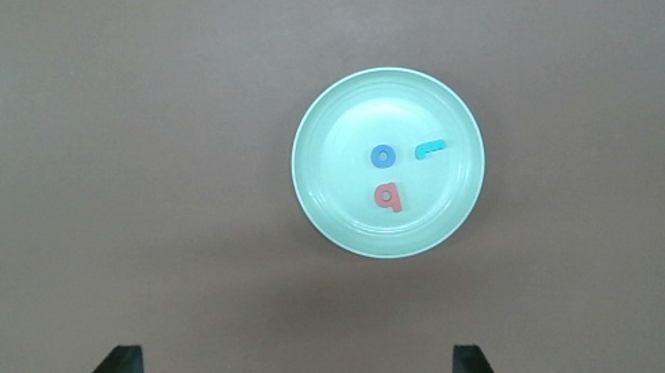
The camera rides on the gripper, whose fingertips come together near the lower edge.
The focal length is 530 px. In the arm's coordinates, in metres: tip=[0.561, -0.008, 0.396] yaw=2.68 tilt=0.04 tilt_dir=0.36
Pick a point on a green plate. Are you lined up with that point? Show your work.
Green plate: at (329, 173)
Where the gripper would land: (334, 172)
Offset right in the image: about -0.005 m
Offset up in the image: about -0.001 m
Image right, in the arm's axes = (cos(yaw), sin(yaw)) = (cos(2.68), sin(2.68)) = (-0.895, 0.445)
Image up, in the arm's axes = (-sin(yaw), cos(yaw)) = (-0.445, -0.895)
Move = offset right * image right + offset up * image up = -0.005 * (-0.895, 0.445) + (-0.001) * (-0.445, -0.895) = (0.005, -0.001) m
Target = tip + move = (0.561, -0.008) + (0.005, -0.001) = (0.566, -0.009) m
Length of the move = sqrt(0.005^2 + (-0.001)^2) = 0.005 m
Lined up (within 0.02 m)? 0.005 < 0.02, so yes
